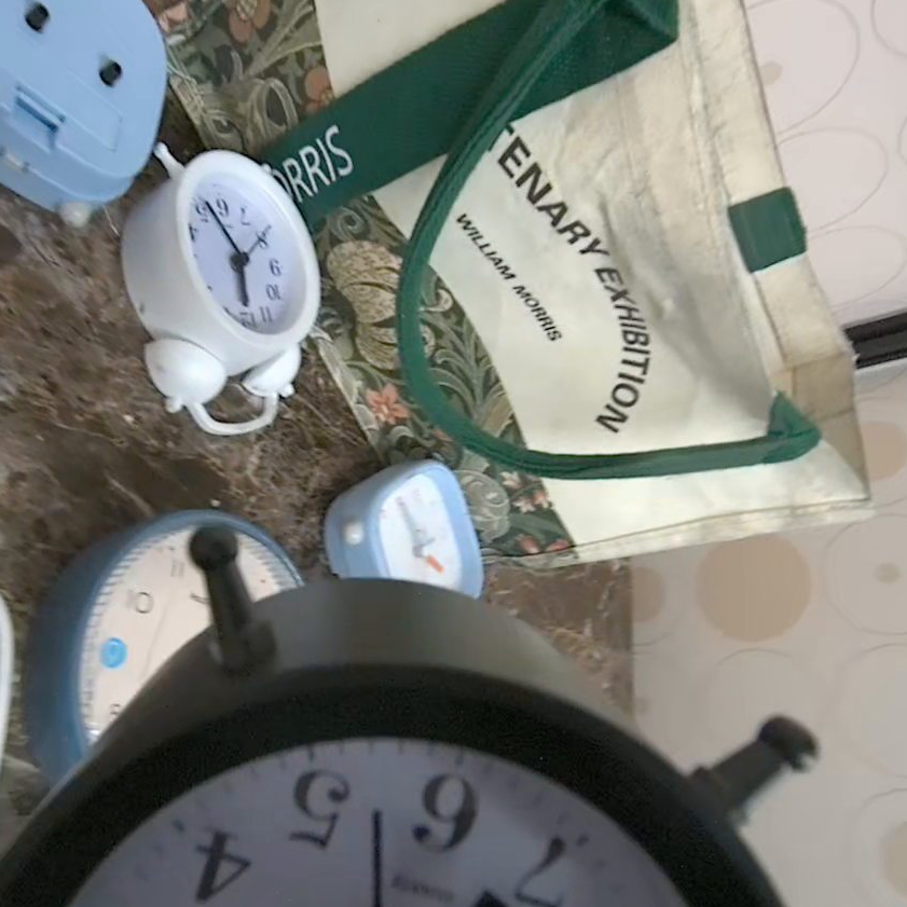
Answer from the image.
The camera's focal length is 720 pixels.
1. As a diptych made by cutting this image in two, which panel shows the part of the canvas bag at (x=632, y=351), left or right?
Right
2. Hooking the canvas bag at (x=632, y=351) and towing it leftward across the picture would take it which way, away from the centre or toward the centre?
Toward the centre
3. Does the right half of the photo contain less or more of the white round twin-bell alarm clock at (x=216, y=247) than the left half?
Less
